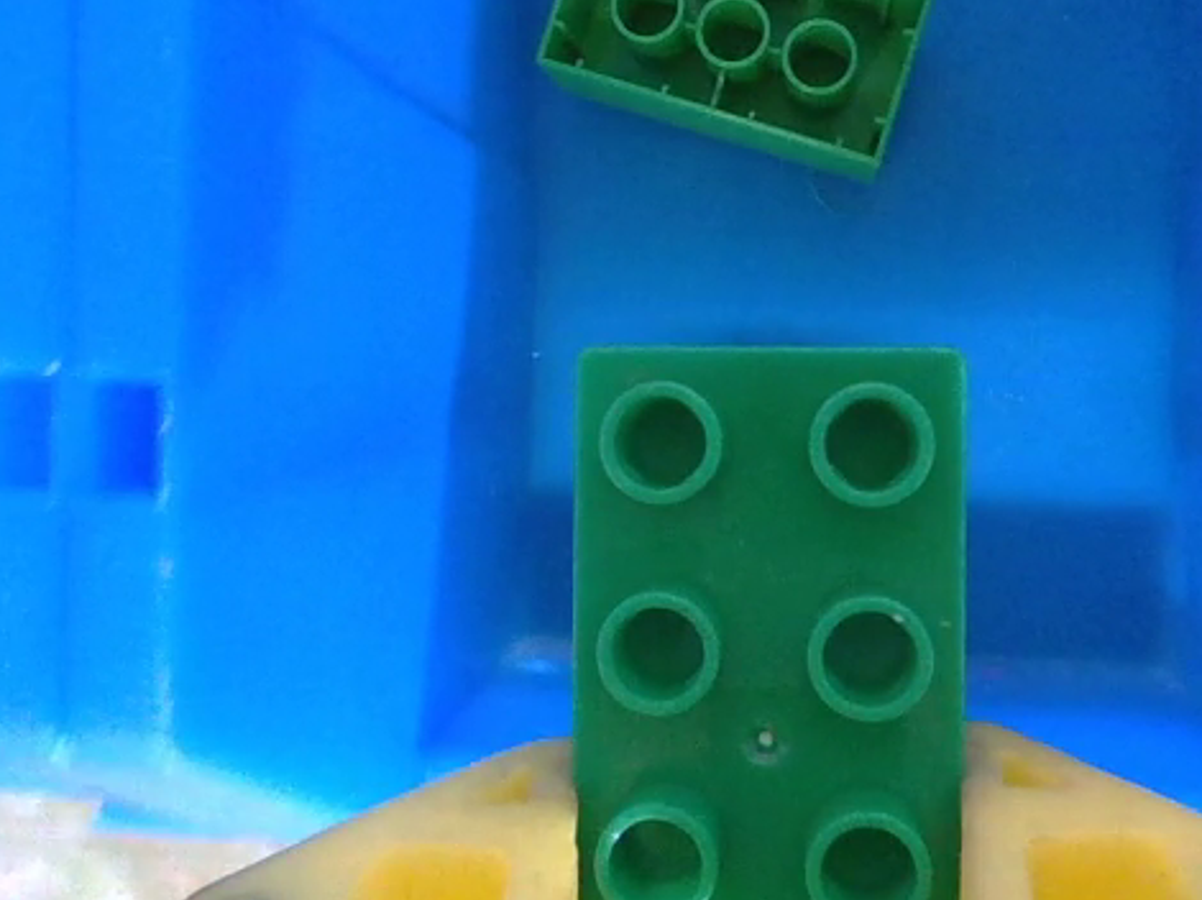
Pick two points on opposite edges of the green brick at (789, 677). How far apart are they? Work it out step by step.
Physical span ≈ 2.9 cm
Edges: (576, 677), (960, 677)
Apparent span = 960 - 576 = 384 px
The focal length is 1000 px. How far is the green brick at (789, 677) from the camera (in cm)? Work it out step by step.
Distance = focal length · physical span / apparent span = 1000 · 2.9 / 384 = 7.6 cm
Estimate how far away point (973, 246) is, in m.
0.194
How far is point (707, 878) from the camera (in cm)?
6.6
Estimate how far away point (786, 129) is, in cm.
18.5
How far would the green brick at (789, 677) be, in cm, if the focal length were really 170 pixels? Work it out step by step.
Distance = focal length · physical span / apparent span = 170 · 2.9 / 384 = 1.3 cm
